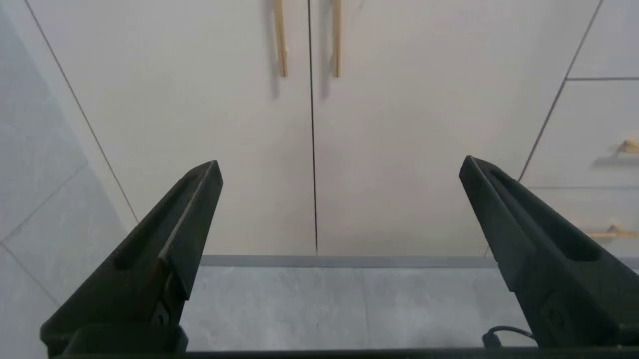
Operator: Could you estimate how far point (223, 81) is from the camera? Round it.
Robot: approx. 0.53 m
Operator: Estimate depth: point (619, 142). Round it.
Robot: approx. 0.60 m
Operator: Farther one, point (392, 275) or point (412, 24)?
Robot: point (392, 275)
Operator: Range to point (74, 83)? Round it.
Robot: approx. 0.54 m
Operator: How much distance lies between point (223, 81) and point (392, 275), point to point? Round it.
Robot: approx. 0.65 m
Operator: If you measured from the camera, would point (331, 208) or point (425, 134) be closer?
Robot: point (425, 134)
